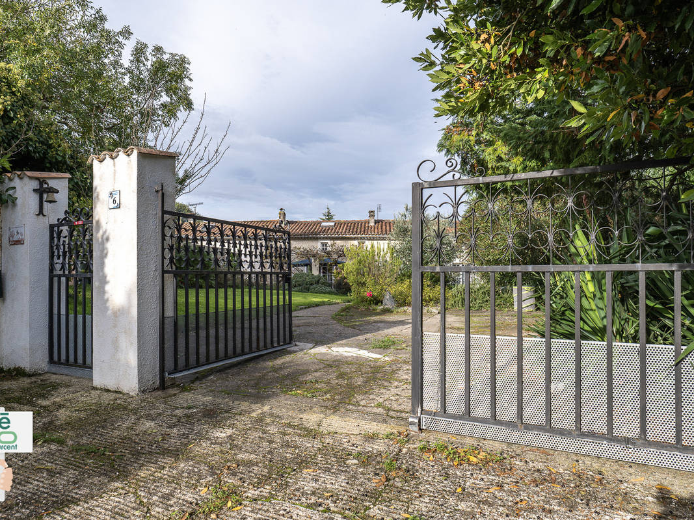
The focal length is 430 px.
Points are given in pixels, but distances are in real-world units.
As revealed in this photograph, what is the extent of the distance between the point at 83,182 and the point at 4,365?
5.42 m

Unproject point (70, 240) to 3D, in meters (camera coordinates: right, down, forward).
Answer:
(-3.35, -0.23, 5.08)

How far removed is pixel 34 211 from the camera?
521 centimetres

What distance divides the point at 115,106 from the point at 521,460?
529 inches

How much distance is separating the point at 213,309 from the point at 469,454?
10.4 metres

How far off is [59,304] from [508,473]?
17.3ft

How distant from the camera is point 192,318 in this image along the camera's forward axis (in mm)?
9696

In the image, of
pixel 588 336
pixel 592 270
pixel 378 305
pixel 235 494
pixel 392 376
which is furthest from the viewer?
pixel 378 305

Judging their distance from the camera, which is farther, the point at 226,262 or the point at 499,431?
the point at 226,262

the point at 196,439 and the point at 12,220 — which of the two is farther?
the point at 12,220

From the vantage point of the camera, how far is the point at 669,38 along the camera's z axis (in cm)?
224

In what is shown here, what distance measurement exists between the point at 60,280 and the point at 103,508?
388cm

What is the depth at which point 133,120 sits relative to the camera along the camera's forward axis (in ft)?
40.4

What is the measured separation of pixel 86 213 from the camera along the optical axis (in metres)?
5.29

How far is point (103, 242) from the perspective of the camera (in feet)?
14.9

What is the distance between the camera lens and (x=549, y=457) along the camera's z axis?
9.68 feet

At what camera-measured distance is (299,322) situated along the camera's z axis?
10420 mm

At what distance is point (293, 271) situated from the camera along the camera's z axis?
2926cm

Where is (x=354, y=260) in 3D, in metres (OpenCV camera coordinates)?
(0.25, 0.04, 14.36)

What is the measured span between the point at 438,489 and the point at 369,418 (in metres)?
1.25

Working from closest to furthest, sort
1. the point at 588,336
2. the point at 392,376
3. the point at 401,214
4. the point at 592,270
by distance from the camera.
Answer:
the point at 592,270 → the point at 588,336 → the point at 392,376 → the point at 401,214

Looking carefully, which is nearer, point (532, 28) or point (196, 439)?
point (532, 28)

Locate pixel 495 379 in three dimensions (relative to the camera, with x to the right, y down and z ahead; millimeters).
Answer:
(1112, 900, 3246)
